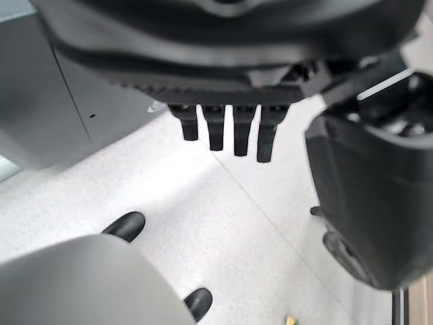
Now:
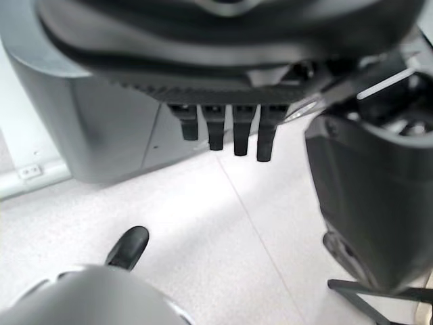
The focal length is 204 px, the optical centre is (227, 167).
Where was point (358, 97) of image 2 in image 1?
on the gripper
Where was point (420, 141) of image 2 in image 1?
on the gripper
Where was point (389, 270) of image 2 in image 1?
on the gripper
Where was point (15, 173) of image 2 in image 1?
out of view
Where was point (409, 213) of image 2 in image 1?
on the gripper
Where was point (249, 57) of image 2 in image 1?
on the gripper
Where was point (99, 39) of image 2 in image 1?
on the gripper
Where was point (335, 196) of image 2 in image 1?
on the gripper
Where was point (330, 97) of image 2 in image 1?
on the gripper
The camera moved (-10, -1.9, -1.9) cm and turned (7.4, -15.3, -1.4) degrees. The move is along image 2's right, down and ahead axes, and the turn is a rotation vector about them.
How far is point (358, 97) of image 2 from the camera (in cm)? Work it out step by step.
Match in image 1: it moves with the camera, so can't triangulate
Depth ≈ 5.8 cm
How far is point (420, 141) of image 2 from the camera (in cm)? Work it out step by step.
Match in image 1: it moves with the camera, so can't triangulate
Depth ≈ 5.0 cm
